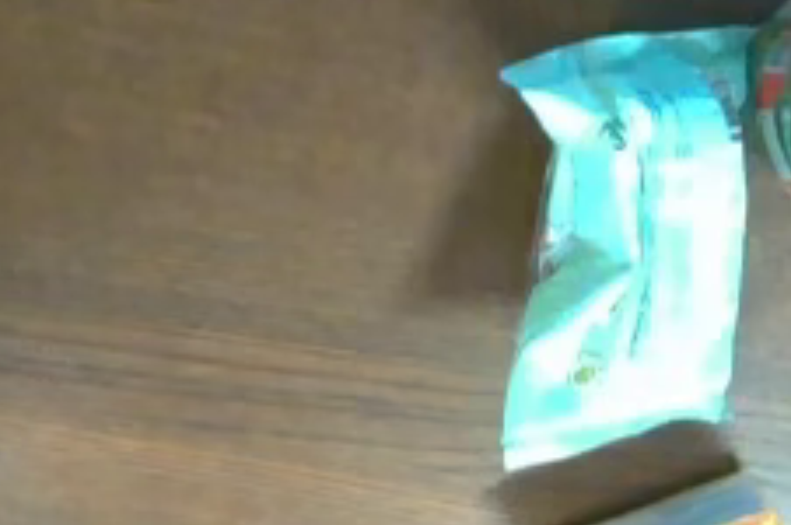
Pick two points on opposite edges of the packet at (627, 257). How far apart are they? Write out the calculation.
True size ≈ 11.3 cm
Opposite edges: (626, 37), (629, 436)
Apparent size = √((629 − 626)² + (436 − 37)²) = 399 px
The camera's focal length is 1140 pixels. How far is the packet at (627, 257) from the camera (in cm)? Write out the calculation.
Distance = focal length × true size / apparent size = 1140 × 11.3 / 399 = 32.3 cm
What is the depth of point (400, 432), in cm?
36.1
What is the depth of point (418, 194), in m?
0.348
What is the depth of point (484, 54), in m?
0.341
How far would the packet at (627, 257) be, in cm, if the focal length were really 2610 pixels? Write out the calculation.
Distance = focal length × true size / apparent size = 2610 × 11.3 / 399 = 73.9 cm
